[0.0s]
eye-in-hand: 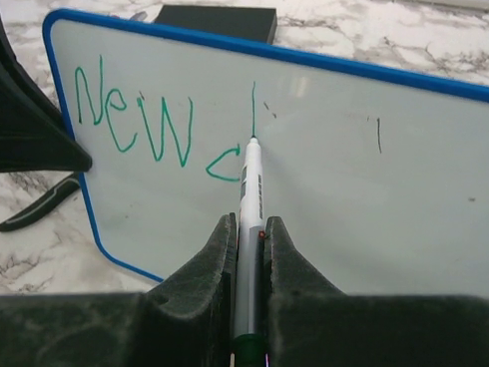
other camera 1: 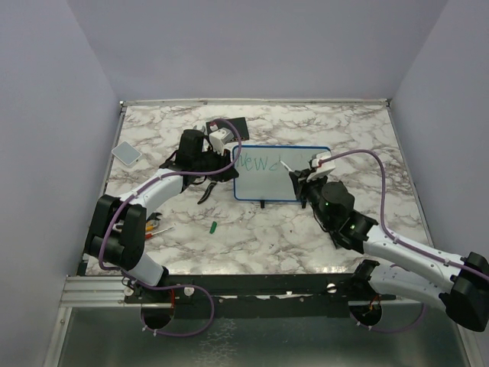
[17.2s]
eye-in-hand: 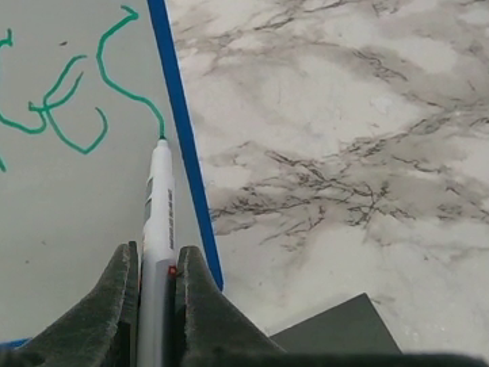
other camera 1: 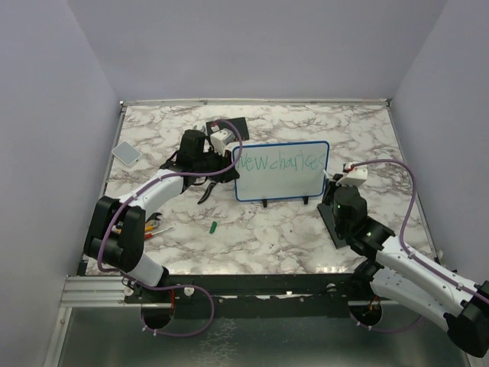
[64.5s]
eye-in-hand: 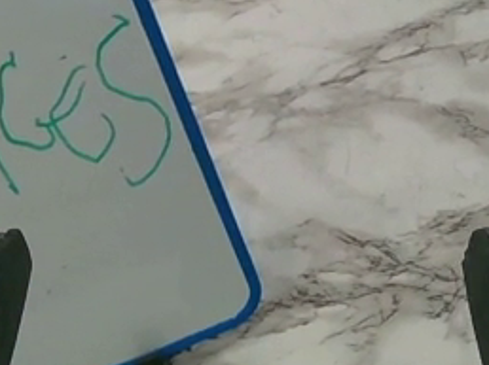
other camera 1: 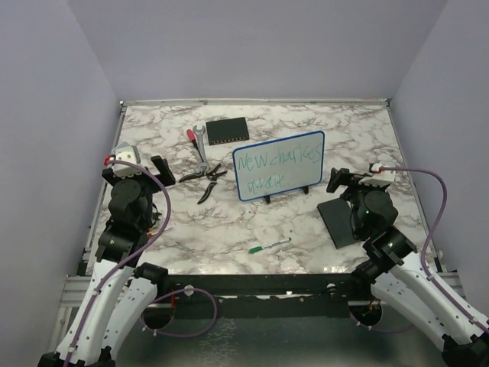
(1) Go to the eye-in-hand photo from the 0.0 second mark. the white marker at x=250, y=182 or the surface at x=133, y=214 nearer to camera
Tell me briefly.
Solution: It looks like the white marker at x=250, y=182 is nearer.
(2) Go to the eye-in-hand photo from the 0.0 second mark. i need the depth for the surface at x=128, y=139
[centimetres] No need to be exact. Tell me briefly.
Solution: Around 26 cm.
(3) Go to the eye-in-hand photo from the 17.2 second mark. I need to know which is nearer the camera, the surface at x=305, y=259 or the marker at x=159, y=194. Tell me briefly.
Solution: That's the marker at x=159, y=194.
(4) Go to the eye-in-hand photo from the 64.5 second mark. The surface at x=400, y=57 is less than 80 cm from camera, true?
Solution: yes
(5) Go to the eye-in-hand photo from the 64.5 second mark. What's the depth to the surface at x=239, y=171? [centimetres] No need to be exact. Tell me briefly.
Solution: The camera is 44 cm from the surface at x=239, y=171.
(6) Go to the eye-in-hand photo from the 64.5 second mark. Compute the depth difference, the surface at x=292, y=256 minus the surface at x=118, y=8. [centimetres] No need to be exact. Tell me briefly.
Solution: The surface at x=292, y=256 is 12 cm farther back.
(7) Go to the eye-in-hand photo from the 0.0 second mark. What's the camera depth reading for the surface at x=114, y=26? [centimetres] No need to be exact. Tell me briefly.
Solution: I'd say 22 cm.
